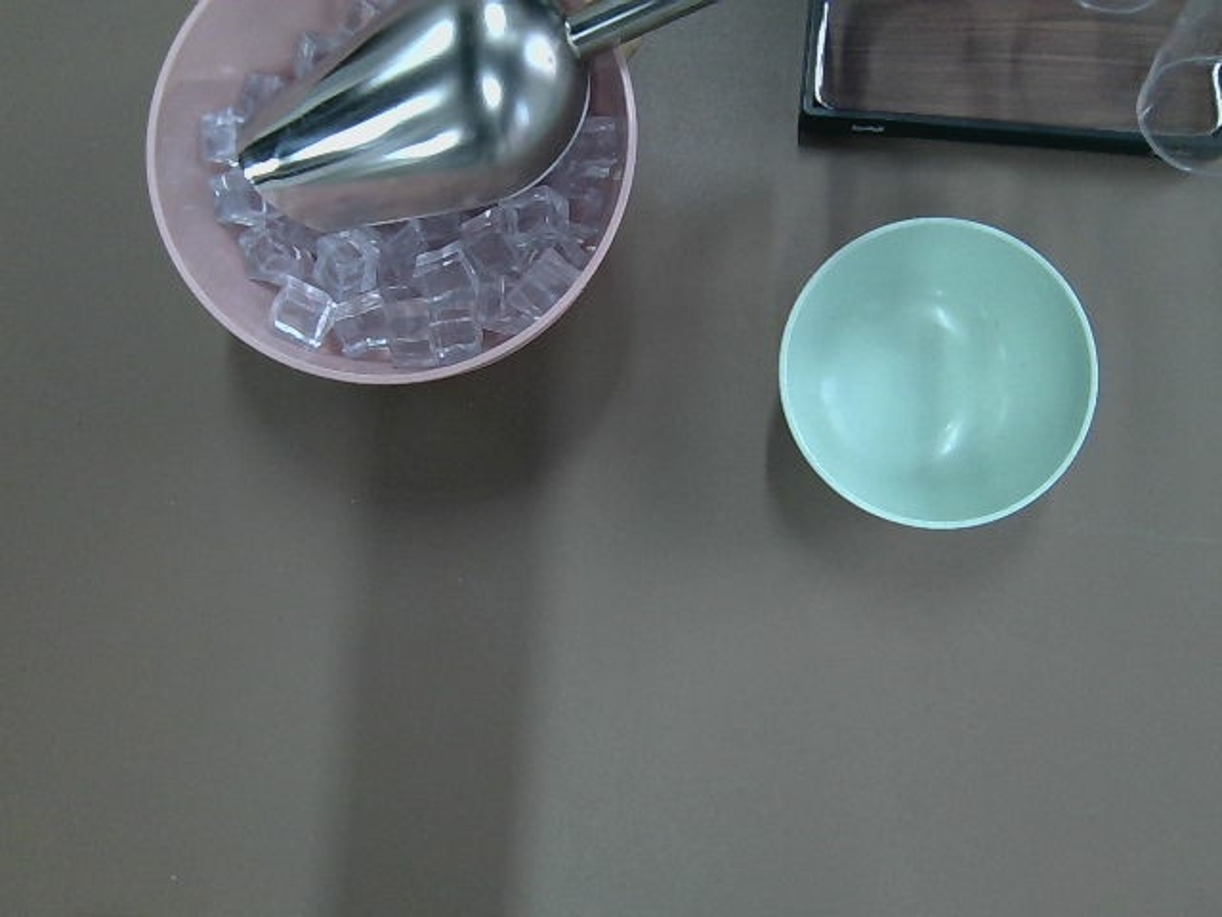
### How wide should I open the fingers to get around the mint-green bowl at (940, 363)? I need it in millimetres. Answer in JSON.
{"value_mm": 136}

